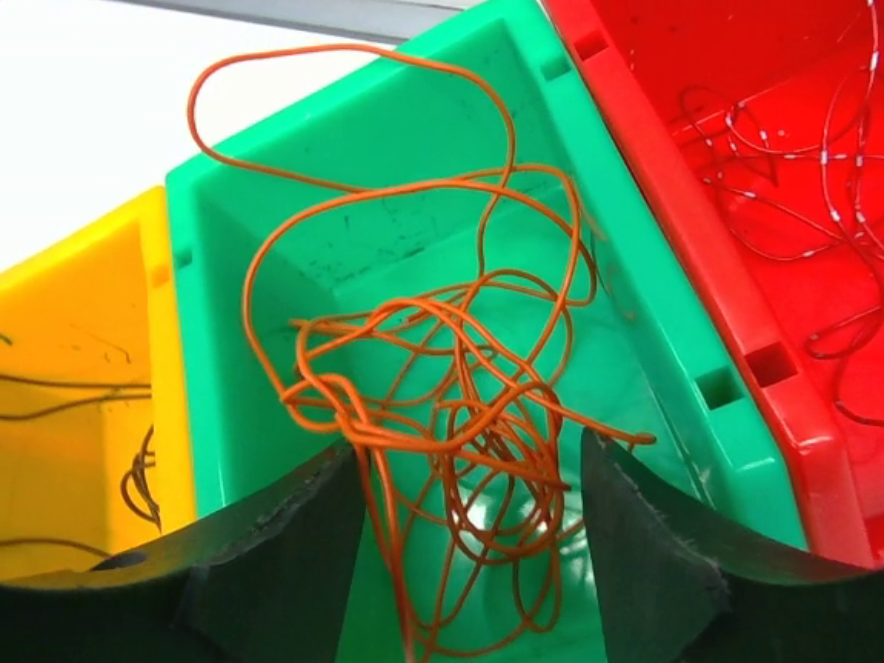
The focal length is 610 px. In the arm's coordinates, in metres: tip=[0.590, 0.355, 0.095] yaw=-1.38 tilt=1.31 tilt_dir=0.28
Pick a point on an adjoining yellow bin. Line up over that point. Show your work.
Adjoining yellow bin: at (86, 308)
Going straight down, the gripper lands at: (519, 482)
Error right in the picture ≈ -0.139 m
Error up in the picture ≈ 0.060 m
Picture right, in the arm's axes = (cos(yaw), sin(yaw)) = (cos(-1.38), sin(-1.38)) = (0.190, -0.982)
Picture up, in the arm's axes = (-sin(yaw), cos(yaw)) = (0.982, 0.190)
Move = error right × picture right + error up × picture up = -0.139 × (0.190, -0.982) + 0.060 × (0.982, 0.190) = (0.033, 0.148) m
Goal = tip + move = (0.590, 0.355) + (0.033, 0.148) = (0.623, 0.503) m
Length of the move = √(0.033² + 0.148²) = 0.152 m
Lined up before moving (within 0.02 m)? 0.152 ≥ 0.02, so no
